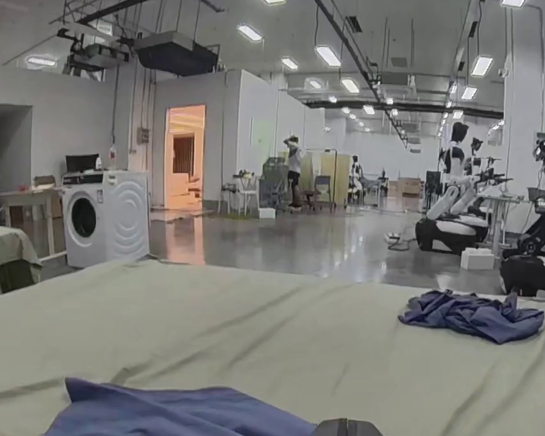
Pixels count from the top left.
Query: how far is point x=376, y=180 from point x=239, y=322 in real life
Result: About 24.7 feet.
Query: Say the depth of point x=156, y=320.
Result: About 2.7 feet.
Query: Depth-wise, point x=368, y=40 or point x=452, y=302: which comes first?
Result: Point x=452, y=302.
